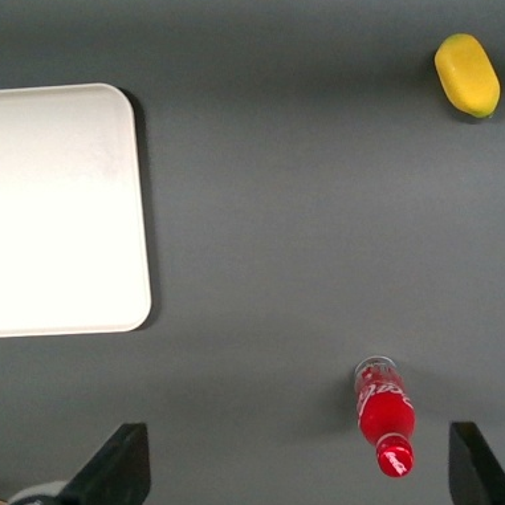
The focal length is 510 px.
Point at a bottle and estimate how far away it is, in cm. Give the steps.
Pixel: (386, 411)
Edge pixels: (358, 418), (414, 415)
Size in the image = √((414 − 358)² + (418 − 415)²) = 56 px
Real size ≈ 4.8 cm
Distance = focal length × real size ÷ size in the image = 510 × 4.8 ÷ 56 = 43.7 cm
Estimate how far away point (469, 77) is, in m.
0.49
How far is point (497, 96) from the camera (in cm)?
50.0
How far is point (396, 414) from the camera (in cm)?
43.4
